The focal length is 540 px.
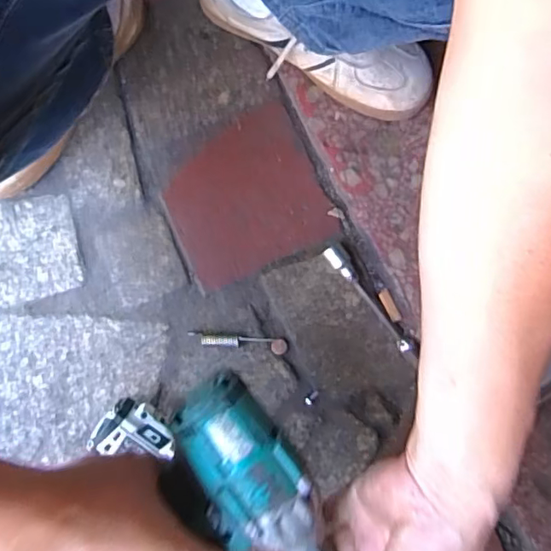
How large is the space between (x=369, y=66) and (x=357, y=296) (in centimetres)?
22.4

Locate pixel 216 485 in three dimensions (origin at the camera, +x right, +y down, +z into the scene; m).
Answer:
(-0.036, 0.127, 0.327)

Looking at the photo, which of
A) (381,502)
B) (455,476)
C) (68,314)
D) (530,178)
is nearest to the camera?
(530,178)

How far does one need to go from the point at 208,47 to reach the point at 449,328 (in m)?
0.43

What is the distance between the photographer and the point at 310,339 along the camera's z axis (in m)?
0.54

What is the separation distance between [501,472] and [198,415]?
0.557 ft

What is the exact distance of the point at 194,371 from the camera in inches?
20.88

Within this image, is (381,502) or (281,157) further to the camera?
(281,157)

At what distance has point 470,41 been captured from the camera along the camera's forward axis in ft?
0.74

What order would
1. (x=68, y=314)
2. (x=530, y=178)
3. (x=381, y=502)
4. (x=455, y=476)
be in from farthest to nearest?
1. (x=68, y=314)
2. (x=381, y=502)
3. (x=455, y=476)
4. (x=530, y=178)

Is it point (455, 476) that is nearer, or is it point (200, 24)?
point (455, 476)

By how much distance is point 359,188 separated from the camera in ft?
1.82

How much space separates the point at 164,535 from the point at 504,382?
0.637 feet

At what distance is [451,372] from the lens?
290 mm

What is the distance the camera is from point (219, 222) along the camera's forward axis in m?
0.55

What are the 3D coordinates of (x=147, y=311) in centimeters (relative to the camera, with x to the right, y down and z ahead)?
(-12.9, 3.6, 53.3)

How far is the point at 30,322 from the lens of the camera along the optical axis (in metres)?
0.53

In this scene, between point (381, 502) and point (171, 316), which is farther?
point (171, 316)

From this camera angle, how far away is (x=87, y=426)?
518 millimetres

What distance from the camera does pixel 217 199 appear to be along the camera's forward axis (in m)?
0.55

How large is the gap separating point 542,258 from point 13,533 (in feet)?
0.84

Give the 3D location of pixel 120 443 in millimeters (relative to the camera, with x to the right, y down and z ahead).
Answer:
(-133, 143, 456)

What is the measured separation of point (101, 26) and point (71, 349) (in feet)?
1.00
